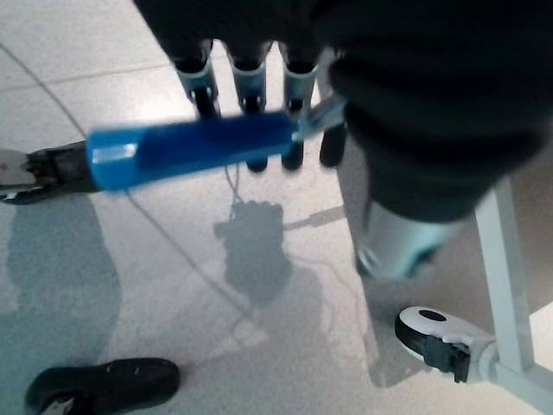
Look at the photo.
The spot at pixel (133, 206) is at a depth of 407 millimeters.
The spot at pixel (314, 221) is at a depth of 483 millimeters.
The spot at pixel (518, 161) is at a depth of 77 millimeters.
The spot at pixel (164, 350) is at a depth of 421 millimeters.
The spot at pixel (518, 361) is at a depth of 351 millimeters.
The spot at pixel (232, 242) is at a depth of 445 millimeters.
